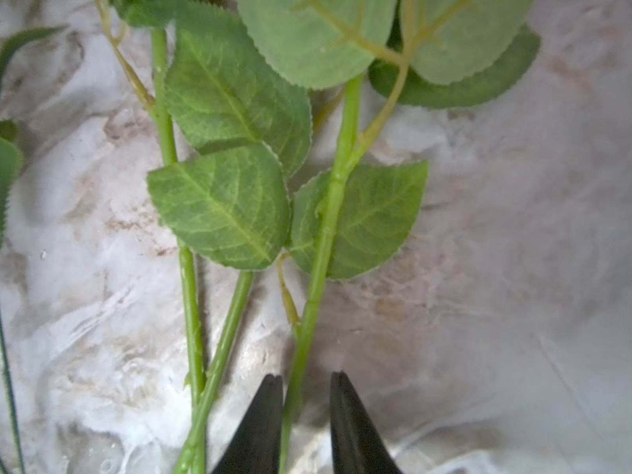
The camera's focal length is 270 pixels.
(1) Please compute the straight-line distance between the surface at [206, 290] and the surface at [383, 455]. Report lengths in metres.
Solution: Approximately 0.076 m.
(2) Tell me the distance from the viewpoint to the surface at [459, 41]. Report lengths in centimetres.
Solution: Approximately 6.9 cm.
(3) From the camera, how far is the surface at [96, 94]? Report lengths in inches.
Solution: Approximately 4.0 in.
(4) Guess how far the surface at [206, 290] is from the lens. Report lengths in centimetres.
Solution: Approximately 10.3 cm.
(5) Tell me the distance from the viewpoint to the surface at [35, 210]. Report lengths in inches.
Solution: Approximately 4.3 in.
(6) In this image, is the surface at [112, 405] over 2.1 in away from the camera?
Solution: Yep.
